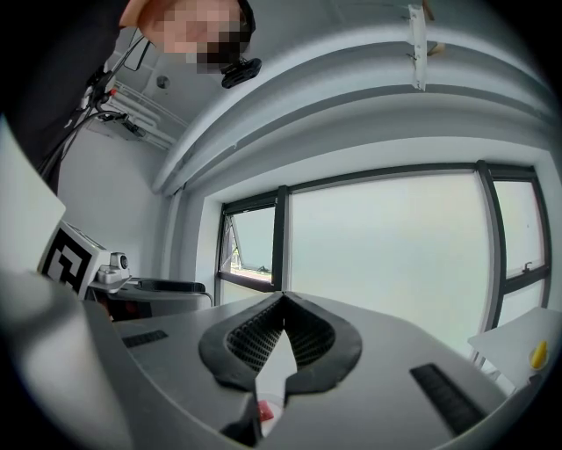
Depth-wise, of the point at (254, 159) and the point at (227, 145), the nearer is the point at (227, 145).
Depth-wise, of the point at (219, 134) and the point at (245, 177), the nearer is the point at (219, 134).
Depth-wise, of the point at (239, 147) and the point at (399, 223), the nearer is the point at (399, 223).
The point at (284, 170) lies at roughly 0.902 m from the camera.
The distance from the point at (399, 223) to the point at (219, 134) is 1.378 m.
